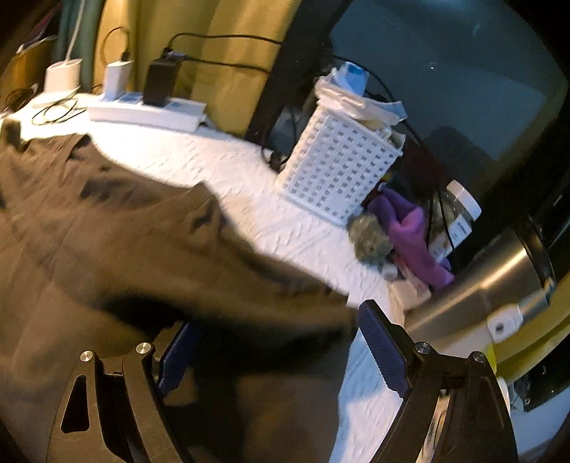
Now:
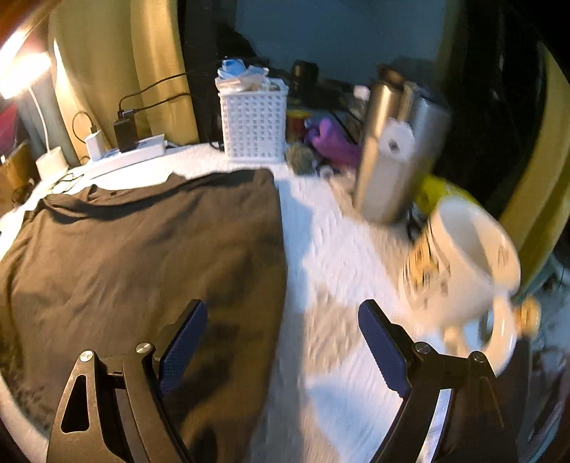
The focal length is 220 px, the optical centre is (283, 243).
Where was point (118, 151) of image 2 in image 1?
[139, 99]
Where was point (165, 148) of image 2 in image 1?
[199, 124]
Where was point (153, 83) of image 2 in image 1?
[229, 34]
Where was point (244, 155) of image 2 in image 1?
[304, 197]
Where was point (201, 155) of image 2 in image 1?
[243, 161]
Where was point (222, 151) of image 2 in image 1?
[273, 171]
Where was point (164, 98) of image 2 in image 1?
[232, 60]
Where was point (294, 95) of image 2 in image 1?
hidden
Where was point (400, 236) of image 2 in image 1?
hidden
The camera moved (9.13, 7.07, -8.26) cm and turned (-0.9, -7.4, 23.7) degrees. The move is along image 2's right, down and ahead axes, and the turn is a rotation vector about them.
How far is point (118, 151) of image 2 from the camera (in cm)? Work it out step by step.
Match in image 1: (139, 99)
Lens distortion: too large to triangulate
Depth ≈ 32.4 cm
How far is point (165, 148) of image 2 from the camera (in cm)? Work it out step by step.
Match in image 1: (199, 124)
Lens distortion: too large to triangulate
Depth ≈ 36.2 cm
